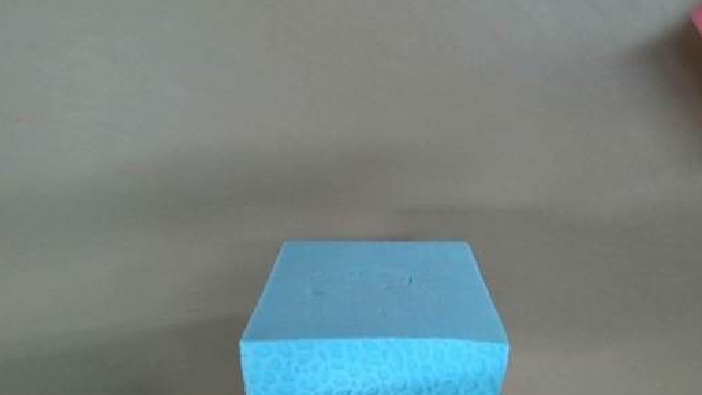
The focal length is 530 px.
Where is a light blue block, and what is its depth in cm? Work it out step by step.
Position in the image: (376, 345)
Edges: (245, 382), (501, 382)
Span in the image = 501 − 245 = 256 px
Real span ≈ 5.7 cm
Distance = focal length × real span ÷ span in the image = 530 × 5.7 ÷ 256 = 11.8 cm
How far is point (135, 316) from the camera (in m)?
0.237
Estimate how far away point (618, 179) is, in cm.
22.2
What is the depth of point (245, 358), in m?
0.113
